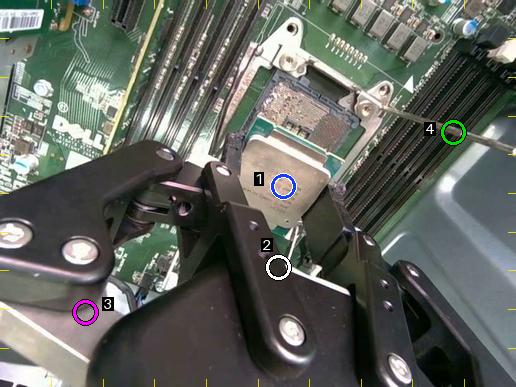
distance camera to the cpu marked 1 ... 15 centimeters
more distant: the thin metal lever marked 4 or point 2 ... The thin metal lever marked 4
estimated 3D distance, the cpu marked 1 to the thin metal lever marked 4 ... 7 centimeters
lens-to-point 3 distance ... 6 centimeters
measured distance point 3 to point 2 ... 4 centimeters
